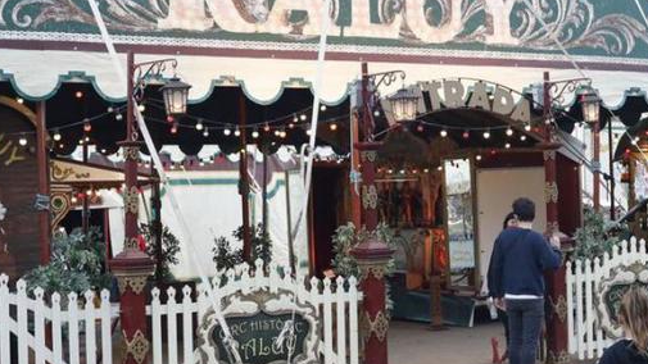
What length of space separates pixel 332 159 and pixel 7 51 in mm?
10717

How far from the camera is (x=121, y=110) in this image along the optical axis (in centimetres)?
1266

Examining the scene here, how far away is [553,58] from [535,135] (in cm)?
97

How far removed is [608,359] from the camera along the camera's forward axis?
17.6 ft

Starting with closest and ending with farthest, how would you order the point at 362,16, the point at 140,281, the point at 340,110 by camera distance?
1. the point at 140,281
2. the point at 362,16
3. the point at 340,110

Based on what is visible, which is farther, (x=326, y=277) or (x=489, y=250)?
(x=489, y=250)

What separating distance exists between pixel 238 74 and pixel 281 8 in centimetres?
87

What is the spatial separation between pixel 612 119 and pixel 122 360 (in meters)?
9.33

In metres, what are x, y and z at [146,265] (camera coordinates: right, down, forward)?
(-1.42, 0.68, 8.93)

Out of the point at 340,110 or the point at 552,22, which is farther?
the point at 340,110

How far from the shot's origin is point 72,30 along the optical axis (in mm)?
9938

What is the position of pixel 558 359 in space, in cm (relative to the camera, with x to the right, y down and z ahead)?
(238, 180, 1125)

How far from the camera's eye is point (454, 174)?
17512 mm

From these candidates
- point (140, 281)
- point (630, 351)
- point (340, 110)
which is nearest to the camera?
point (630, 351)

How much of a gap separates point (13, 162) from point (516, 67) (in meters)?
5.48

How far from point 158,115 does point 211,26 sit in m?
4.90

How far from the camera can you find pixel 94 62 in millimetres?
9981

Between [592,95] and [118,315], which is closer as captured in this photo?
[118,315]

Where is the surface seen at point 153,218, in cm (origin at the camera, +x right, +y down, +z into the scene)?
(-255, 55, 1660)

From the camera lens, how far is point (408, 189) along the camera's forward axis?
59.9ft

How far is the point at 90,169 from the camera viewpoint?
1834 cm

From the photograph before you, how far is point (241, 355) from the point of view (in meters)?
9.38

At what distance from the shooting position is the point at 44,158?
10.4 m
